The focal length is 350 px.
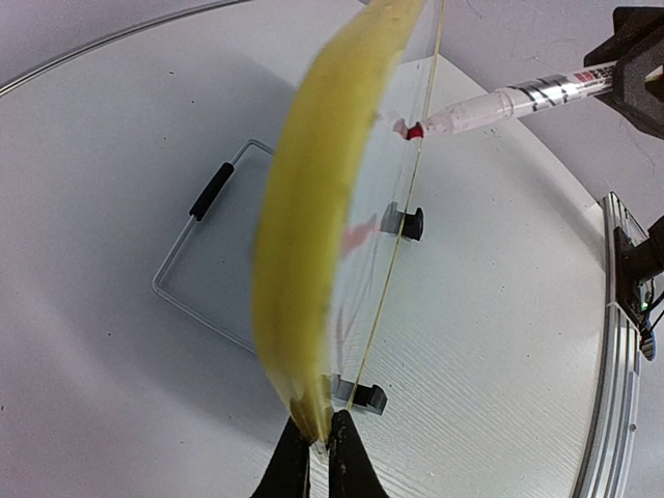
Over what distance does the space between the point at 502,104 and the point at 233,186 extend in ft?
0.736

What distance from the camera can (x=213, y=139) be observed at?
291 millimetres

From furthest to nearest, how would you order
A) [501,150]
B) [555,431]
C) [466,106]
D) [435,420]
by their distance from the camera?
[501,150] > [555,431] > [435,420] > [466,106]

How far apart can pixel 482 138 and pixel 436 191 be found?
18.2cm

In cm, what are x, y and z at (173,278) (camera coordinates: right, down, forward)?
(-10.0, 2.4, 22.2)

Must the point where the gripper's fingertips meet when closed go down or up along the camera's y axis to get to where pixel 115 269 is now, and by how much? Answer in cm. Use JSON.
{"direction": "up", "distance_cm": 3.4}

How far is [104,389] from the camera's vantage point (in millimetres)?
172

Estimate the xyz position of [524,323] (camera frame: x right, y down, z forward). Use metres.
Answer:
(0.207, 0.083, 0.316)

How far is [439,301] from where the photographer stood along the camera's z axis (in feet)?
0.953

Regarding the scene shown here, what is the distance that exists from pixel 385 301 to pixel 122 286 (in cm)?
19.3

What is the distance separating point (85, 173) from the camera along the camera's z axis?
0.232 m

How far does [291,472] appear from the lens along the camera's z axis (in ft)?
0.205

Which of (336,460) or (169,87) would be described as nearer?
(336,460)

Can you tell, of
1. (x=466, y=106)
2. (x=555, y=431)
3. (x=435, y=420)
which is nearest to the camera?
(x=466, y=106)

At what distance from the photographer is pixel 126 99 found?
0.922ft

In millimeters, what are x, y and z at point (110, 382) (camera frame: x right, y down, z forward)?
(-128, 84, 175)

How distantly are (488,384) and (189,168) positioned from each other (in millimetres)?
310

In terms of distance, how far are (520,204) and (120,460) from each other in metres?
0.494

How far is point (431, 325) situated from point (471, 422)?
9.0 cm

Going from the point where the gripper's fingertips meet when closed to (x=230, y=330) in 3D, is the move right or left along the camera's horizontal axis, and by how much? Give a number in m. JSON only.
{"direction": "left", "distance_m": 0.060}

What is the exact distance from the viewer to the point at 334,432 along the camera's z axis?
3.16 inches

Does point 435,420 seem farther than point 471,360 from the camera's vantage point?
No

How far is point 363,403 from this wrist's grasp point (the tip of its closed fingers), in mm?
132

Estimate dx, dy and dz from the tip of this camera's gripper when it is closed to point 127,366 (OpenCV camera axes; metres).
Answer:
(-0.120, 0.024, 0.090)

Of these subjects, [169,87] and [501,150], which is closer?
[169,87]

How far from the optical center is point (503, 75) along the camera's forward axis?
55.9cm

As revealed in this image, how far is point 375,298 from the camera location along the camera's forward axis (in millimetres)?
269
